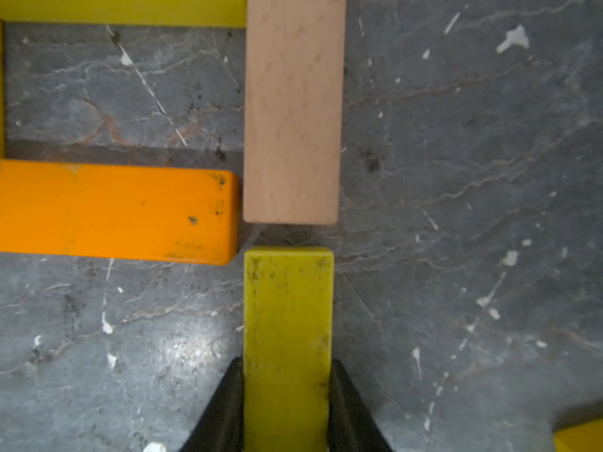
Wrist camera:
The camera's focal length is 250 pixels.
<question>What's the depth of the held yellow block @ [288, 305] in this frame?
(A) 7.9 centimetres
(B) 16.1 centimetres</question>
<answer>A</answer>
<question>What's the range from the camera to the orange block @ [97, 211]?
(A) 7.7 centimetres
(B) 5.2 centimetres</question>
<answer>A</answer>
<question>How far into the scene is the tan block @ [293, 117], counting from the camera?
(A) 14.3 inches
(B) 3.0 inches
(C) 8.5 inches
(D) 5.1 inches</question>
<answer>B</answer>
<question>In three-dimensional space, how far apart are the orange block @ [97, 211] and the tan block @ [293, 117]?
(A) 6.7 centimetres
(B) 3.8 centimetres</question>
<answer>A</answer>
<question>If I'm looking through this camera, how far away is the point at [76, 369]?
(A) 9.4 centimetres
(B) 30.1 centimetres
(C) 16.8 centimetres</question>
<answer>A</answer>
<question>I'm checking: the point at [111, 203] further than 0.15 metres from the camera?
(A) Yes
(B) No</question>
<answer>B</answer>
